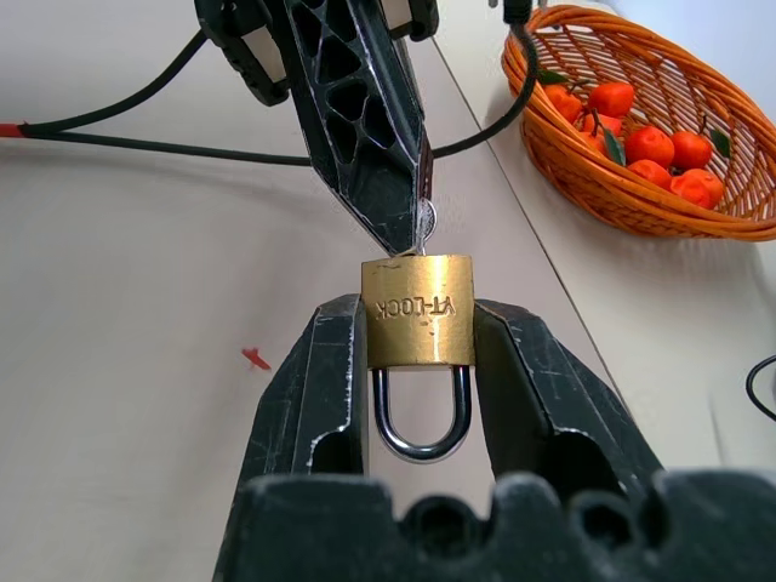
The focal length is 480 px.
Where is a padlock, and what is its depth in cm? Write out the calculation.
Location: (418, 297)
Opposite edges: (416, 256), (422, 460)
Size in the image = √((422 - 416)² + (460 - 256)²) = 204 px
Real size ≈ 4.4 cm
Depth = focal length × real size / size in the image = 480 × 4.4 / 204 = 10.4 cm
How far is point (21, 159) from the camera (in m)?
0.25
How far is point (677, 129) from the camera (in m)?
0.48
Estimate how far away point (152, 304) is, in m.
0.23
